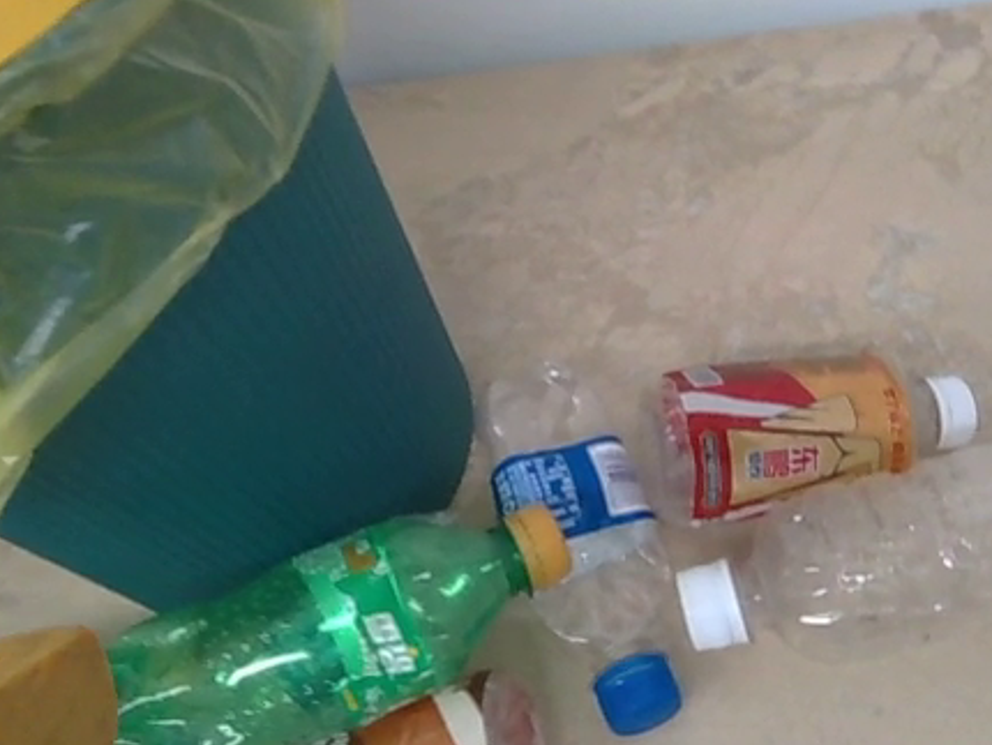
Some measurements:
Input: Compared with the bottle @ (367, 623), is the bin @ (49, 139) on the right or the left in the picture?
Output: left
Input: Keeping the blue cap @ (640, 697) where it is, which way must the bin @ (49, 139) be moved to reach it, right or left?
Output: right
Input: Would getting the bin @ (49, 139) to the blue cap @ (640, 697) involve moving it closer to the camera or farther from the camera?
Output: farther
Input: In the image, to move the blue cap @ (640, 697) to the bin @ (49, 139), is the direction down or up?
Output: up
